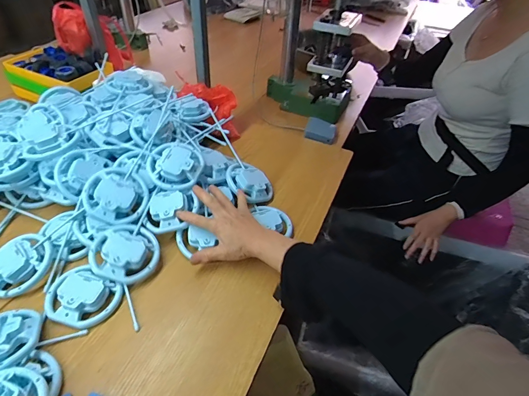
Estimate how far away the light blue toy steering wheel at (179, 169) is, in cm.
62.9
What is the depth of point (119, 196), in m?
0.569
